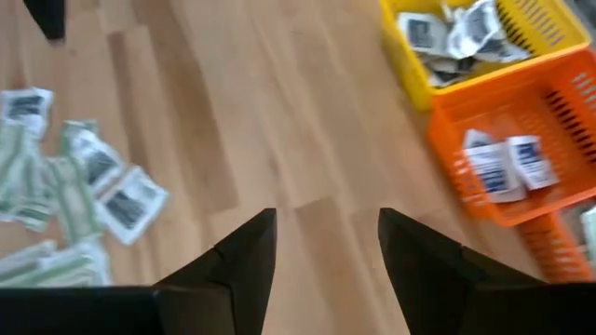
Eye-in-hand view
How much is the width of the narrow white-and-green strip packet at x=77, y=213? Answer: 3.1 cm
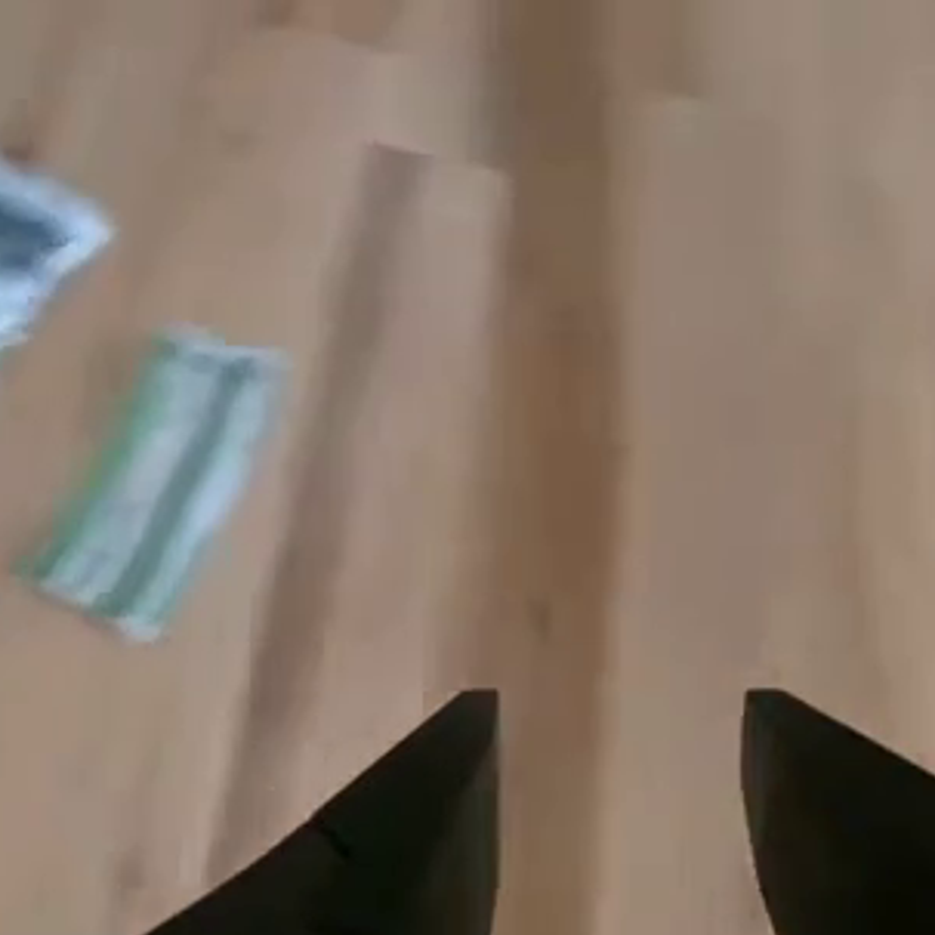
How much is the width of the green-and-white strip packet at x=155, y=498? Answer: 3.5 cm
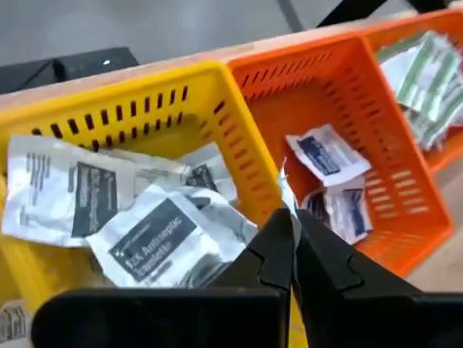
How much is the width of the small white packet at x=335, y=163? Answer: 4.7 cm
